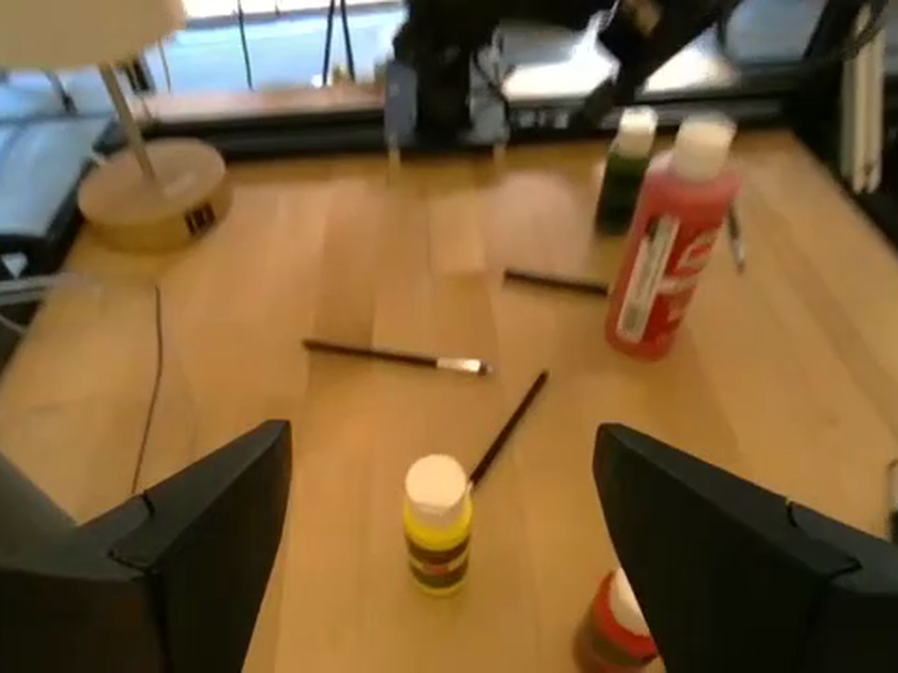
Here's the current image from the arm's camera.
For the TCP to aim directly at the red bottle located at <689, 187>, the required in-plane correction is 6.3 inches to the right and 0.9 inches up.
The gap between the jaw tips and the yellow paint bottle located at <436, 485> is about 6.5 inches.
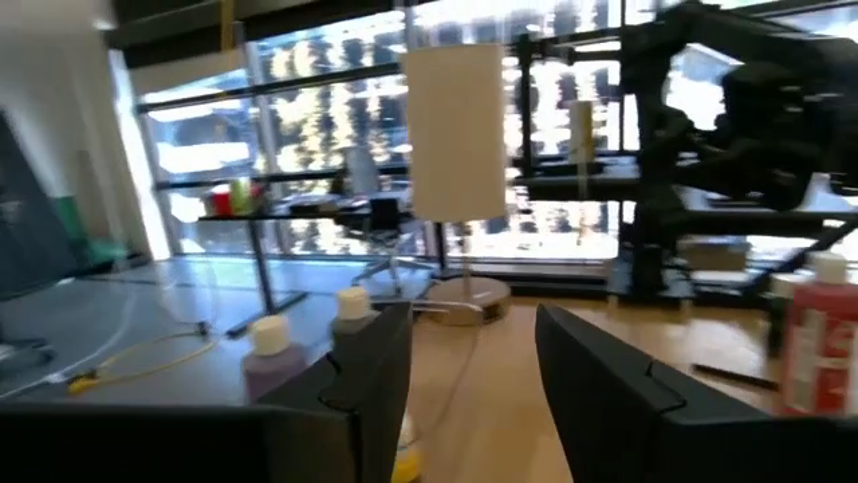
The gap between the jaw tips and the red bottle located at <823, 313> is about 16.8 inches.
